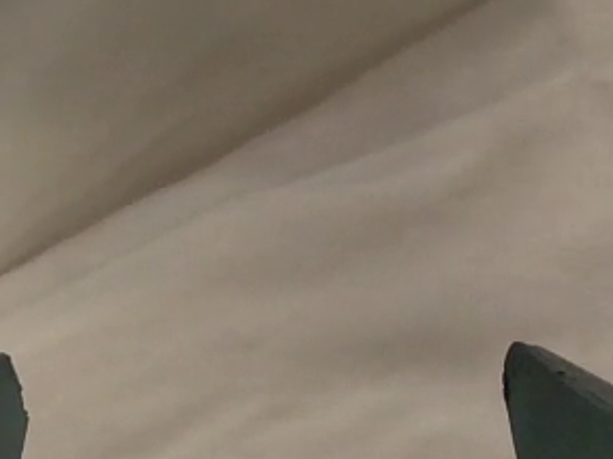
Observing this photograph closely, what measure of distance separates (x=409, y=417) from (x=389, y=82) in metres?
0.101

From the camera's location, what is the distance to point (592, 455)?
111 millimetres

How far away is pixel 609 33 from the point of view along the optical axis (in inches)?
7.56

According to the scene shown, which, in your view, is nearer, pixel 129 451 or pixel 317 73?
pixel 317 73

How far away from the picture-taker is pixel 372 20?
0.192 m

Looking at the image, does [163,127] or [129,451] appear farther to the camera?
[129,451]

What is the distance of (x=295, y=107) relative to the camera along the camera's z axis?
7.89 inches

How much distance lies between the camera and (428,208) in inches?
8.43

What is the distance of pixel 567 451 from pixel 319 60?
0.359ft

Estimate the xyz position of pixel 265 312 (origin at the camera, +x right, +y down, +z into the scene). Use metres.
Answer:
(-0.012, 0.023, 0.233)

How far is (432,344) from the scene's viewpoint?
0.232 metres

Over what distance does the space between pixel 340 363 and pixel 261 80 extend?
3.38 inches

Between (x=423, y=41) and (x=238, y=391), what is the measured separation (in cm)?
11.4

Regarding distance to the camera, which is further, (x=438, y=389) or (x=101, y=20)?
(x=438, y=389)

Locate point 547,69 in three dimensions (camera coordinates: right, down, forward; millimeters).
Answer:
(56, -37, 199)

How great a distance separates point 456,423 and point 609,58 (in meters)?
0.110

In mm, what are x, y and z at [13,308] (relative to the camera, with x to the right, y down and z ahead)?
(-83, 22, 232)

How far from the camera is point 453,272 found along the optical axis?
0.725 ft

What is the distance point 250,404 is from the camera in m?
0.246

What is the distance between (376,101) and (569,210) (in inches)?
2.26

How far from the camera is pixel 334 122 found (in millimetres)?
203
